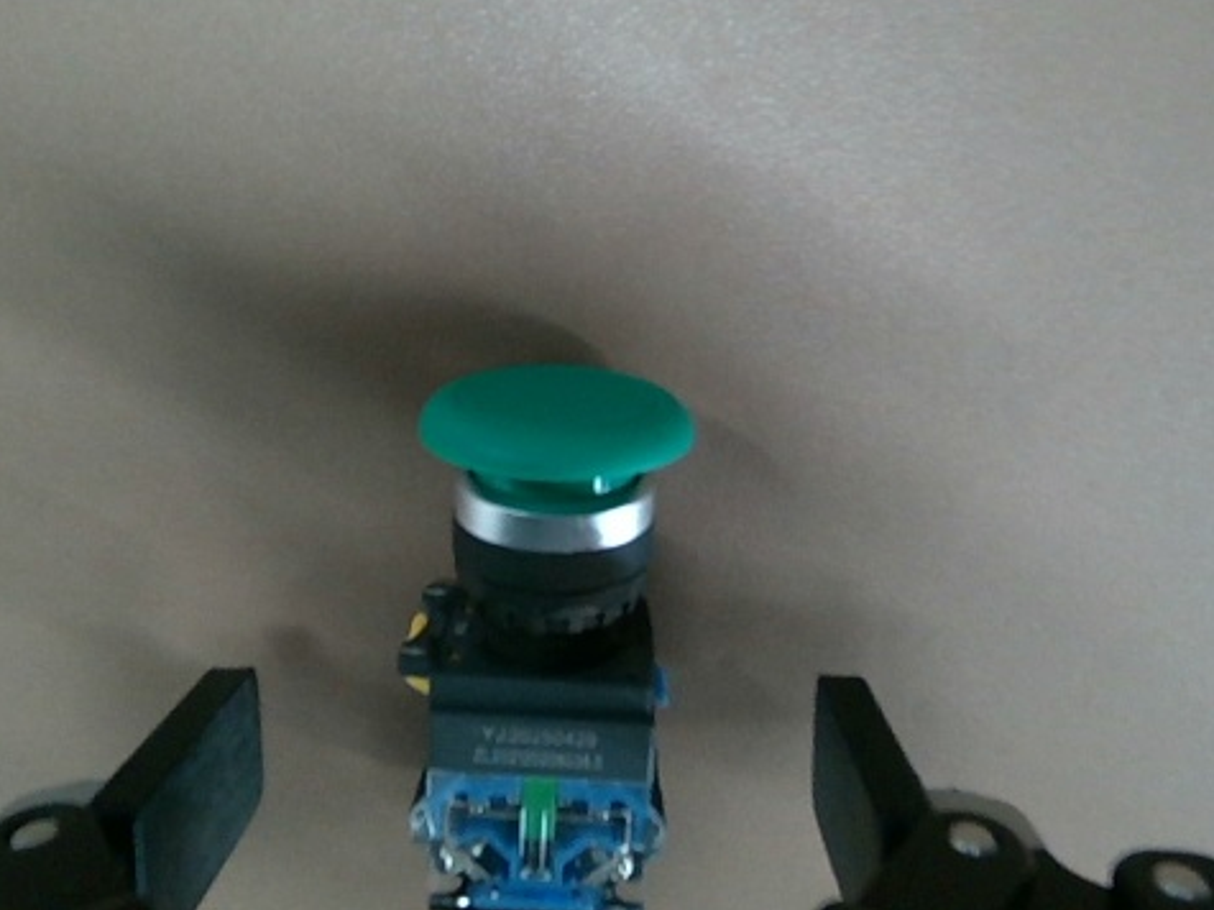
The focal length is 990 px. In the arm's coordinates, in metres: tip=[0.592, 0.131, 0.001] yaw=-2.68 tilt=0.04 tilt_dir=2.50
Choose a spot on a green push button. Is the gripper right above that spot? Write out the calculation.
Green push button: at (550, 609)
Going straight down, the gripper lands at: (547, 704)
Offset right in the picture ≈ 0.003 m
Offset up in the picture ≈ 0.028 m
Picture right, in the arm's axes = (cos(yaw), sin(yaw)) = (cos(-2.68), sin(-2.68)) = (-0.895, -0.445)
Picture up, in the arm's axes = (-sin(yaw), cos(yaw)) = (0.445, -0.895)
Move = offset right × picture right + offset up × picture up = 0.003 × (-0.895, -0.445) + 0.028 × (0.445, -0.895) = (0.010, -0.026) m
Target = tip + move = (0.592, 0.131) + (0.010, -0.026) = (0.602, 0.105) m
Distance to move = √(0.010² + (-0.026)²) = 0.028 m
Lined up (within 0.02 m)? 0.028 ≥ 0.02, so no
